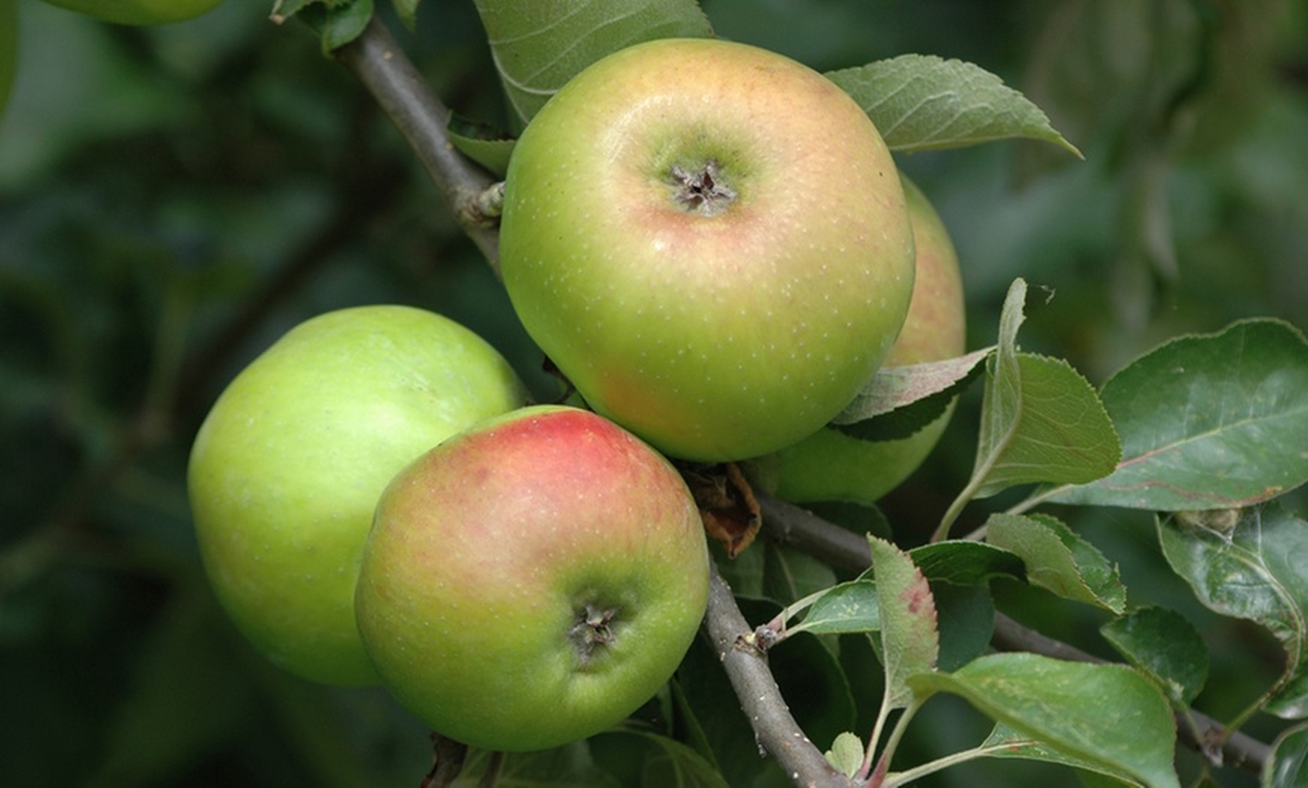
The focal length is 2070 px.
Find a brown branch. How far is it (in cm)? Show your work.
Location: (1006, 629)
Edges: (758, 498), (1263, 760)
Size in pixels = √((1263 − 758)² + (760 − 498)²) = 569 px
Real size ≈ 11.5 cm
Distance = focal length × real size ÷ size in pixels = 2070 × 11.5 ÷ 569 = 41.8 cm
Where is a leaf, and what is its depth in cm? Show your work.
Location: (941, 103)
Edges: (827, 75), (1080, 154)
Size in pixels = √((1080 − 827)² + (154 − 75)²) = 265 px
Real size ≈ 5.1 cm
Distance = focal length × real size ÷ size in pixels = 2070 × 5.1 ÷ 265 = 39.8 cm
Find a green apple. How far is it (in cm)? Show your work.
Location: (708, 244)
Edges: (579, 75), (835, 412)
Size in pixels = √((835 − 579)² + (412 − 75)²) = 423 px
Real size ≈ 7.5 cm
Distance = focal length × real size ÷ size in pixels = 2070 × 7.5 ÷ 423 = 36.7 cm
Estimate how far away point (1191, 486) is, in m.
0.42
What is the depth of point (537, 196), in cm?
37.0
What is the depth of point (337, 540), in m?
0.39
